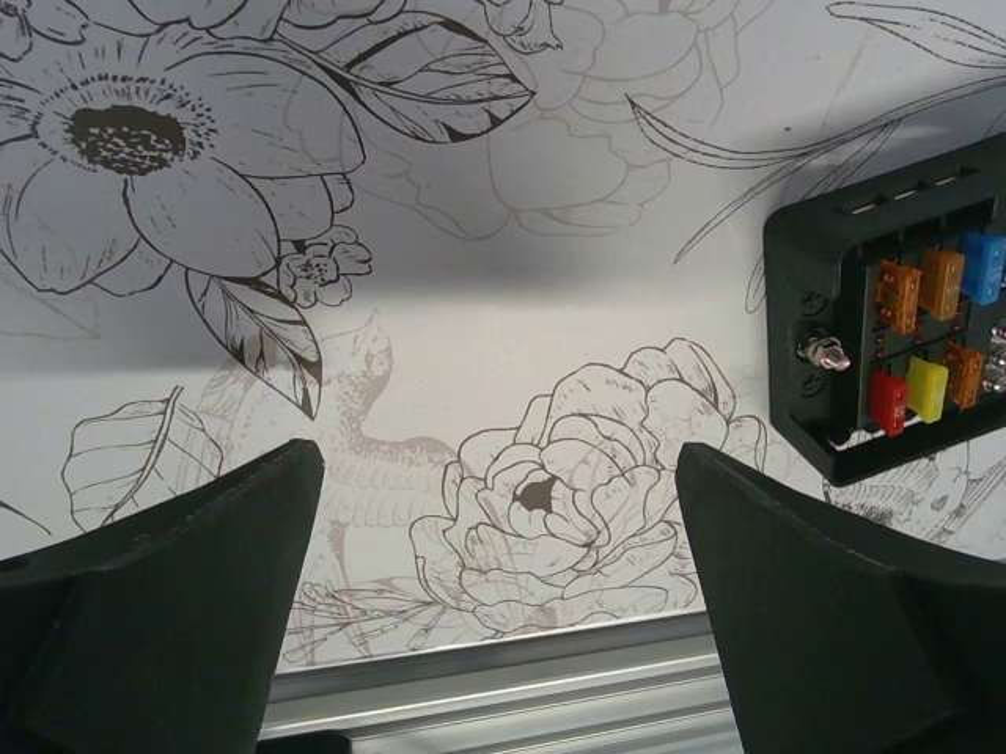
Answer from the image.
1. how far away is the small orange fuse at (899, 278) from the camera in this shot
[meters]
About 0.162 meters.
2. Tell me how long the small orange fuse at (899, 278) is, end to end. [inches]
About 0.7 inches.
